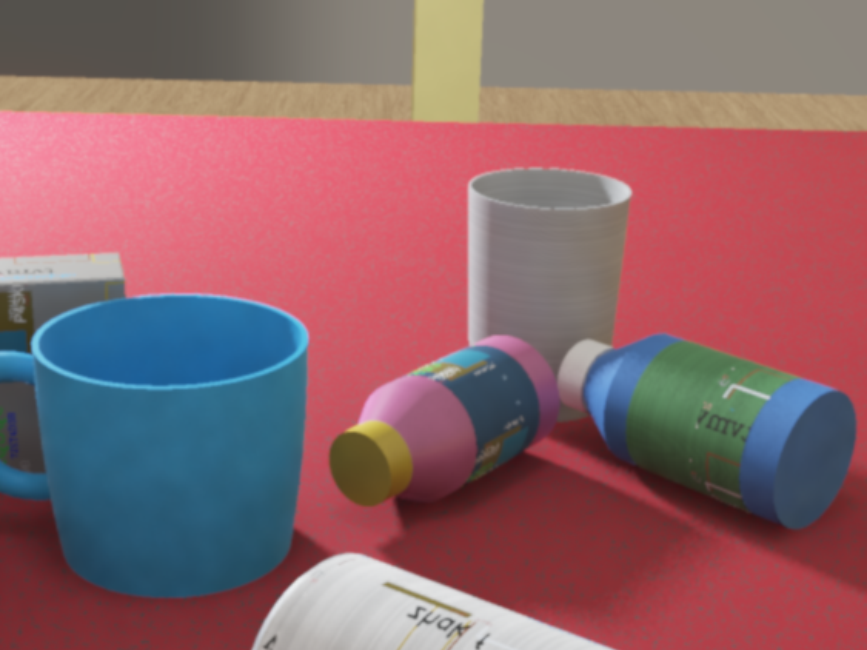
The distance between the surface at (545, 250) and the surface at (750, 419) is 12 centimeters.
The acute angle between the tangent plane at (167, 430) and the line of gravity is 2°.
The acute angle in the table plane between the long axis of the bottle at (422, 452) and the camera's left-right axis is 54°.
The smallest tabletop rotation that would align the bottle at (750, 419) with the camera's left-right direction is 46°.
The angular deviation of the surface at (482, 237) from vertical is 2°.
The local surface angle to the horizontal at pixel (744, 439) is 68°.
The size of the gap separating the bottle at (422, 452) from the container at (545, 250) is 2 centimeters.
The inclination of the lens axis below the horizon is 20°.
